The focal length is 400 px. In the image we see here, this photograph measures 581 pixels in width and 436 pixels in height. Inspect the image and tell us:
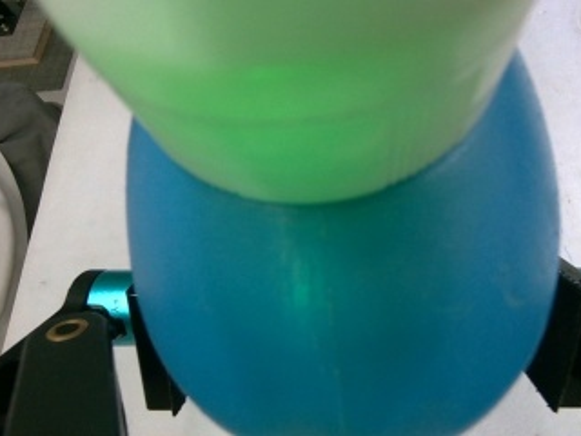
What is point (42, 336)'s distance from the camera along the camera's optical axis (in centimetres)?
6.8

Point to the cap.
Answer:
[285, 89]

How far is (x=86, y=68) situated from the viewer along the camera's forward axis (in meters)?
0.301

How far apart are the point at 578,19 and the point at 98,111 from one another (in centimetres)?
32.9

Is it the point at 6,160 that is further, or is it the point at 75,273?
the point at 6,160

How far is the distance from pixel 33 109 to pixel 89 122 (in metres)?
0.094

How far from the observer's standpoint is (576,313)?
7.3 centimetres

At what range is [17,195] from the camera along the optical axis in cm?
30.3

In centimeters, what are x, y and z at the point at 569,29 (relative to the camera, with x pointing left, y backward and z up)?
(-18.1, -24.6, 12.2)

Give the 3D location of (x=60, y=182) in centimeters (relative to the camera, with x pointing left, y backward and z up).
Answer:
(14.9, -26.2, 2.3)

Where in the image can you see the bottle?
[340,300]

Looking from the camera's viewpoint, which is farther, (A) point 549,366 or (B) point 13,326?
(B) point 13,326

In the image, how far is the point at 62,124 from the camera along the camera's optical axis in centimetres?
28.2

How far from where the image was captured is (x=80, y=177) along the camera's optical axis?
0.261 m

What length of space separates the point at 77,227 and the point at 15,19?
1.563 meters

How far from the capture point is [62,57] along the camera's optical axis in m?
1.299

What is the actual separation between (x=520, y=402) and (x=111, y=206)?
24.3cm

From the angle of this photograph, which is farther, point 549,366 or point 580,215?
point 580,215

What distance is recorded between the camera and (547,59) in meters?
0.240
